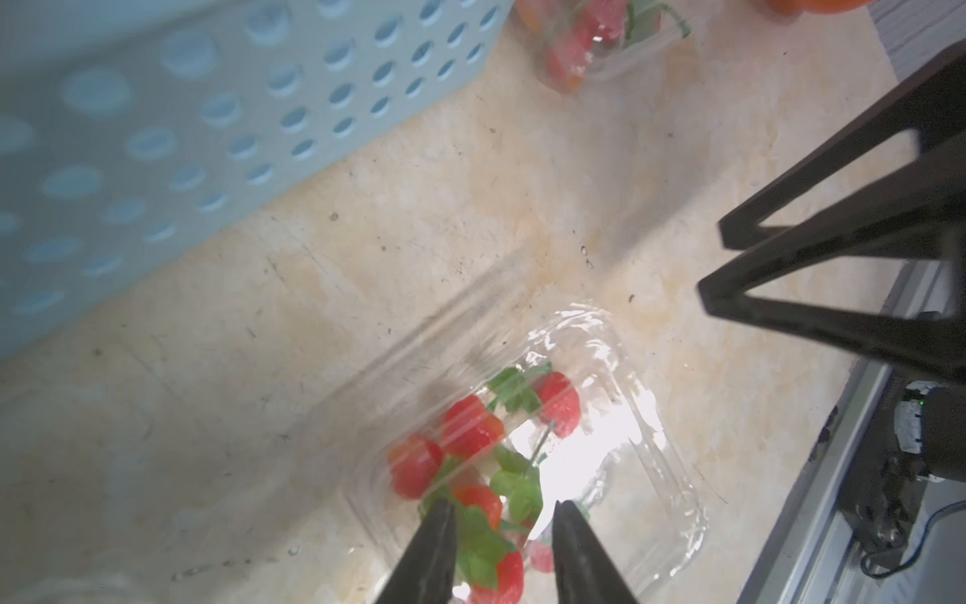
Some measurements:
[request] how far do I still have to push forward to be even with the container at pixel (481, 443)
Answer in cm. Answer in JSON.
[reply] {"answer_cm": 2}
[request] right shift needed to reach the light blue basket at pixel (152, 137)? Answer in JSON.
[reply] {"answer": false}
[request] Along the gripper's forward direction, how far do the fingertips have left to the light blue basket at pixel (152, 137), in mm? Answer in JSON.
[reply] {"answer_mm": 8}
